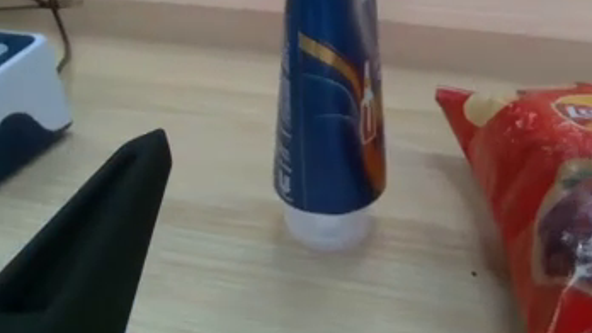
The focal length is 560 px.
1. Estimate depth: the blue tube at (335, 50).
21.0 centimetres
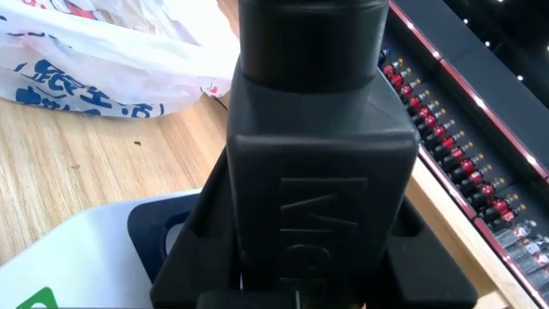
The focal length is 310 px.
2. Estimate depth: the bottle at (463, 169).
156.6 centimetres
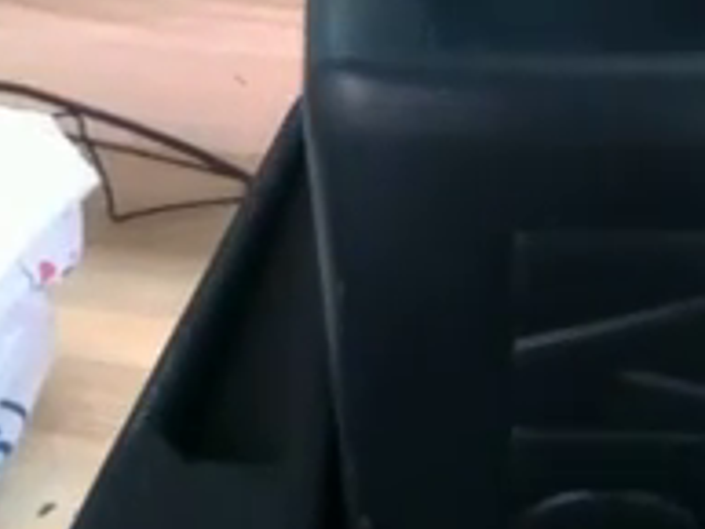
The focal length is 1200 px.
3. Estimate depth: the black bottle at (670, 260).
5.8 centimetres
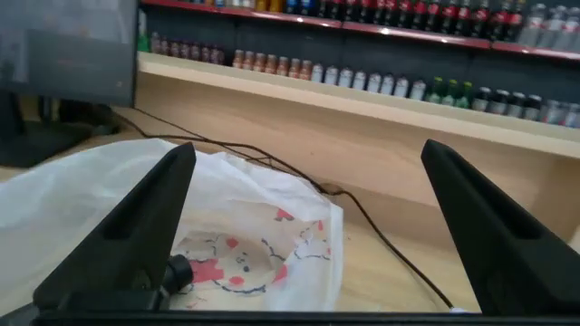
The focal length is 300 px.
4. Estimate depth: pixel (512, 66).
155.9 centimetres
